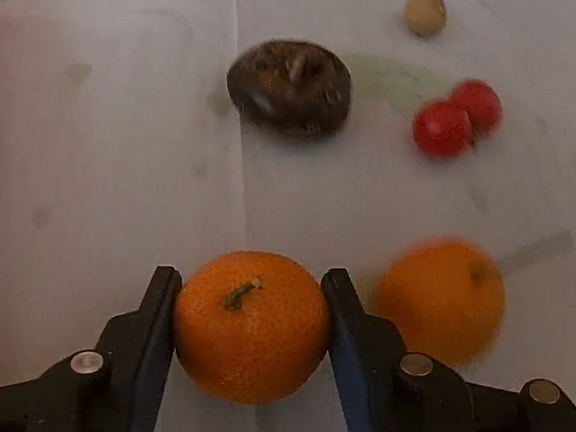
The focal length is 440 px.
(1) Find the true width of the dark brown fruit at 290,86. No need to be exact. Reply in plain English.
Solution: Just about 0.05 m.
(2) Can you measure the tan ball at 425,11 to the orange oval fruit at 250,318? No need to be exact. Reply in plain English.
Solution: Somewhere around 0.20 m.
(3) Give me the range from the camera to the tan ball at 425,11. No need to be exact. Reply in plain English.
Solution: It's about 0.22 m away.
